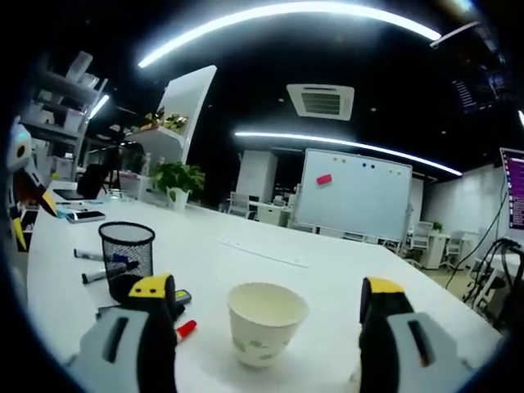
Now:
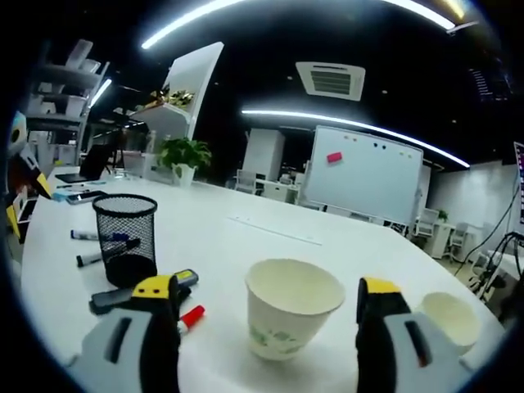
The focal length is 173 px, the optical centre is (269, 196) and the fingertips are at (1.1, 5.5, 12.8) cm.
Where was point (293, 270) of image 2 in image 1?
[269, 292]
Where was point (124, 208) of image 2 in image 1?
[125, 236]
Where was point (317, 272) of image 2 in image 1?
[288, 294]
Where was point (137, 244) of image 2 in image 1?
[136, 266]
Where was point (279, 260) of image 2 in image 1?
[258, 284]
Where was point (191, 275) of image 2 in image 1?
[185, 295]
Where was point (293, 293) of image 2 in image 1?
[265, 310]
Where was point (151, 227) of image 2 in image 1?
[150, 253]
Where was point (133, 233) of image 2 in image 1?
[134, 258]
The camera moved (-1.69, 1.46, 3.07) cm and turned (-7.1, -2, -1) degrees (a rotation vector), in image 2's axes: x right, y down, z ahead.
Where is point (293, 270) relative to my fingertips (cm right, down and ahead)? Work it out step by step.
Same point in image 1: (269, 292)
Lens distortion: too large to triangulate
Estimated depth ≈ 13.7 cm
Right of the camera ≈ 2.0 cm
Down from the camera ≈ 6.3 cm
From the fingertips = (right, down, depth) − fingertips = (2.0, 6.3, 13.7) − (1.1, 5.5, 12.8) = (0.9, 0.8, 0.9) cm
Is that point where the fingertips would close? maybe
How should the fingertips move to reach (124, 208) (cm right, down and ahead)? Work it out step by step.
Same point in image 1: (125, 236)
Lens distortion: too large to triangulate
Estimated depth ≈ 16.8 cm
Right of the camera ≈ -19.3 cm
Down from the camera ≈ 1.5 cm
From the fingertips = (right, down, depth) − fingertips = (-19.3, 1.5, 16.8) − (1.1, 5.5, 12.8) = (-20.4, -4.0, 4.0) cm
Is that point where the fingertips would close? no
